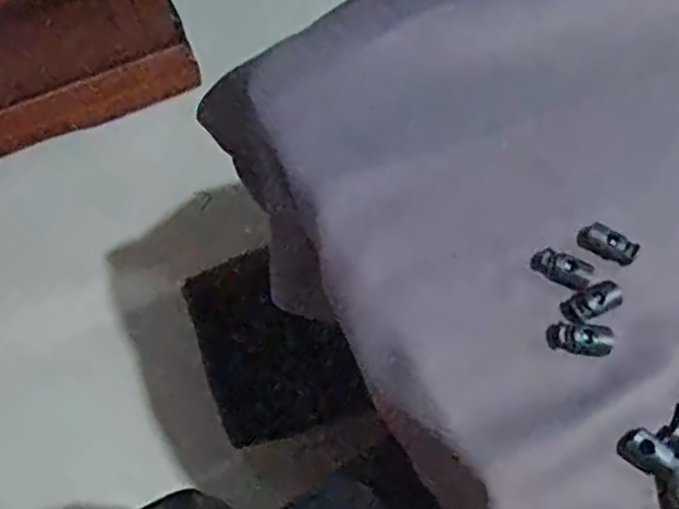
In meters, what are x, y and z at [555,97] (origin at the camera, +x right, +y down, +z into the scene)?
(0.133, -0.097, 0.443)

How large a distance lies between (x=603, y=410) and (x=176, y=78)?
3.038ft

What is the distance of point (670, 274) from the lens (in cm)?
38.4

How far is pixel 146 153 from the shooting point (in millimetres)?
1223

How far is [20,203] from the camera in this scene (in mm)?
1172

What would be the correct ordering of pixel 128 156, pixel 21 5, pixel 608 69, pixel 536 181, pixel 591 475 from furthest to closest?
pixel 128 156
pixel 21 5
pixel 608 69
pixel 536 181
pixel 591 475

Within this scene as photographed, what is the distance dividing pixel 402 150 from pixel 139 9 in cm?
66.8

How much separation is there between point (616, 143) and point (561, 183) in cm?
4.7

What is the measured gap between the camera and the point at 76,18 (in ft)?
2.930

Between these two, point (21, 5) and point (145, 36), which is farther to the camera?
point (145, 36)

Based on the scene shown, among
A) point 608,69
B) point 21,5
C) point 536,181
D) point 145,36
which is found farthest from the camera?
point 145,36

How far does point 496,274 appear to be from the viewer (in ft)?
1.252

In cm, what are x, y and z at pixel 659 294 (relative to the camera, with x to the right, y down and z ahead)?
(16.8, 2.1, 37.7)

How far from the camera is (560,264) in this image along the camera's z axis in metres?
0.376

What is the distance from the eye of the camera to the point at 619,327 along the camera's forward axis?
36.7 cm

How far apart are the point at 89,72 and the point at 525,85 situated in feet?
2.404

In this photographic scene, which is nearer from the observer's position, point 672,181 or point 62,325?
point 672,181

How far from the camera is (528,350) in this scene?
364mm

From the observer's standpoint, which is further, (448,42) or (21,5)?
(21,5)

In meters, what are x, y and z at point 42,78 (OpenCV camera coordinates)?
(-0.401, -0.238, 0.973)

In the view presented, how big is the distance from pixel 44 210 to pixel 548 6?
0.960m

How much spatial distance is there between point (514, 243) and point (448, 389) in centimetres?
9.0

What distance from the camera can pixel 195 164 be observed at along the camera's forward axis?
127.5 cm
